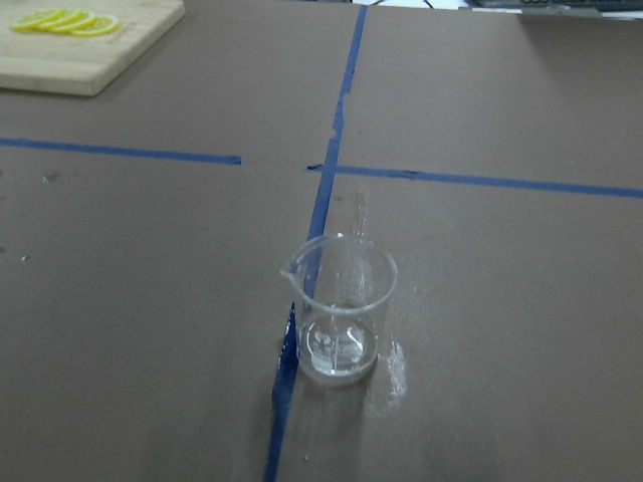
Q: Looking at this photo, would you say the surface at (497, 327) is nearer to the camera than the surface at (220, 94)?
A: Yep
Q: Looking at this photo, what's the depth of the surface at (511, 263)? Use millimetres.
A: Approximately 299 millimetres
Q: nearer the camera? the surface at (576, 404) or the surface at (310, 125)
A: The surface at (576, 404)
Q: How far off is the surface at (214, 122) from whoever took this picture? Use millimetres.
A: Approximately 419 millimetres
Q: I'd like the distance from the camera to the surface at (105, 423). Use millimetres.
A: Approximately 220 millimetres
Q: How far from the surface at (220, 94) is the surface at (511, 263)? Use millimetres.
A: Approximately 315 millimetres
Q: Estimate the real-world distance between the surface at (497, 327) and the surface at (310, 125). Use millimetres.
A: Approximately 244 millimetres
